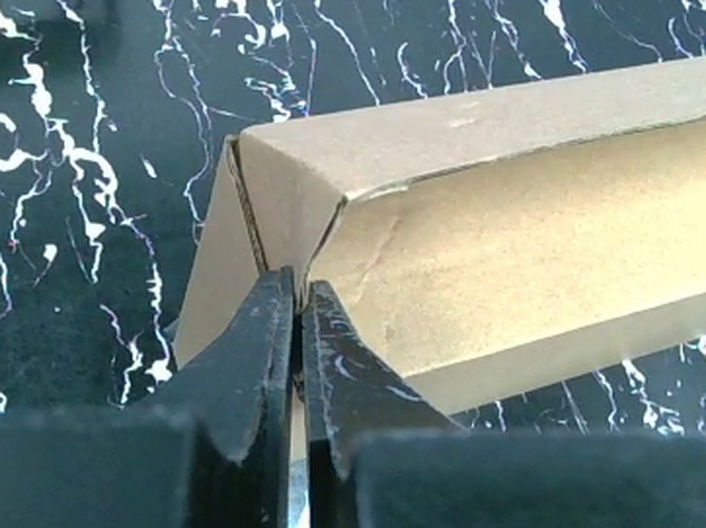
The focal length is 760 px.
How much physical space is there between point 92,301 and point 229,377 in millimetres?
249

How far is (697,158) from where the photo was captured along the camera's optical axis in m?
0.223

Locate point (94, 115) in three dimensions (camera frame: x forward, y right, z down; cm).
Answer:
(35.0, -12.2, -7.0)

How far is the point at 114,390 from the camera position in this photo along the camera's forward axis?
12.26 inches

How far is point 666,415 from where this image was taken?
38.0cm

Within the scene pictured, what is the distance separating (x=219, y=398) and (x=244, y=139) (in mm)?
86

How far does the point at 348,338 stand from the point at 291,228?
1.50 inches

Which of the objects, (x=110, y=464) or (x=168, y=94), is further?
(x=168, y=94)

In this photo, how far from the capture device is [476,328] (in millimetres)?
174

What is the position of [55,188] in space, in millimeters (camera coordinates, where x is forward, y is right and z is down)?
(333, -134, -34)

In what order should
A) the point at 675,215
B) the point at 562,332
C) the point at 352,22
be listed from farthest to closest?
the point at 352,22
the point at 675,215
the point at 562,332

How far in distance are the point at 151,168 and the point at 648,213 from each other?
0.740 ft

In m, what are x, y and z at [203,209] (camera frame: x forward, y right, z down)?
(0.348, -0.069, -0.025)

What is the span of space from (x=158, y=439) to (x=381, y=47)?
39.4 cm

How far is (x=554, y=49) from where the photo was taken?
0.443 m

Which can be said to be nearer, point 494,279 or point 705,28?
point 494,279

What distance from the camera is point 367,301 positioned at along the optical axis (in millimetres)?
169

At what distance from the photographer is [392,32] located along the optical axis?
16.36 inches

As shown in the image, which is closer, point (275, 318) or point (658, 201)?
point (275, 318)

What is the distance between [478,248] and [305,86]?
0.741ft

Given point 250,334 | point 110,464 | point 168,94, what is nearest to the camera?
point 110,464

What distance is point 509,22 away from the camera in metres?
0.441

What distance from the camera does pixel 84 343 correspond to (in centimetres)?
31.4
